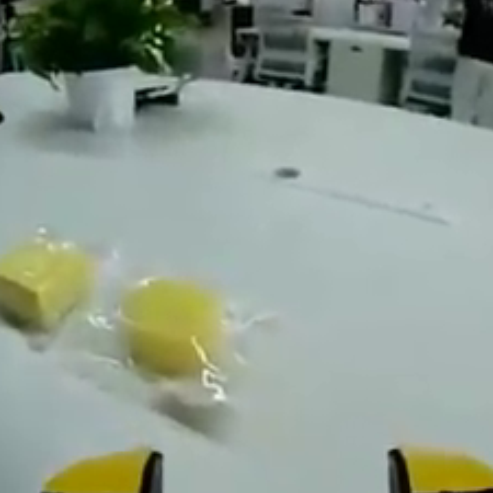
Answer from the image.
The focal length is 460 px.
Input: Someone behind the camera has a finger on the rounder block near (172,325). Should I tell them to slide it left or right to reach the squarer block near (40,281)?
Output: Left.
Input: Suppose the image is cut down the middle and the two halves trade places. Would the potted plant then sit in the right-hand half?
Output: Yes.
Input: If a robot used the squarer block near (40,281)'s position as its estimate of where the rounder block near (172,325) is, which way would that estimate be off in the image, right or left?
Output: Left.
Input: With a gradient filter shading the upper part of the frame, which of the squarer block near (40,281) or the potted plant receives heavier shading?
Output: The potted plant.
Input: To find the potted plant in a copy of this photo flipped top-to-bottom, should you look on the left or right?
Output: Left.
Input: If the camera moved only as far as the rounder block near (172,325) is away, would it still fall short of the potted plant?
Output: Yes.
